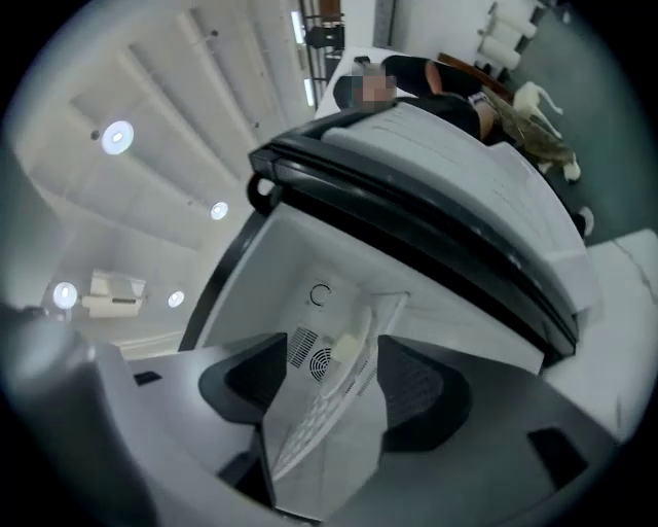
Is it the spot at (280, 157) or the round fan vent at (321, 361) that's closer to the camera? The spot at (280, 157).
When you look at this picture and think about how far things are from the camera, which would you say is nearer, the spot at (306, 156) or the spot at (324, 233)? The spot at (306, 156).
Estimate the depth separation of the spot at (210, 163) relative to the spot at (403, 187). 325.9 cm.
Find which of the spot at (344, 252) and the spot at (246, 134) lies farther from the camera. The spot at (246, 134).
